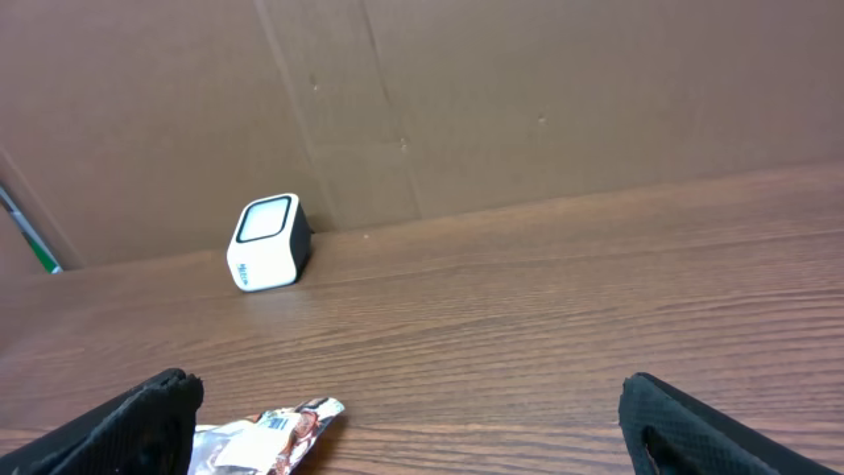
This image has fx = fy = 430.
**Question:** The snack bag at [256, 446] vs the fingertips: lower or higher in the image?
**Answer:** Lower

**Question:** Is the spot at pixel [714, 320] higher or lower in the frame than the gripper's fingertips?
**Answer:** Higher

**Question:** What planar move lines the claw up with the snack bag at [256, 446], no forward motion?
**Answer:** Left by 9.2cm, down by 13.8cm

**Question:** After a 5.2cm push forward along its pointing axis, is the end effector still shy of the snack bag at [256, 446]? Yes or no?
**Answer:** Yes

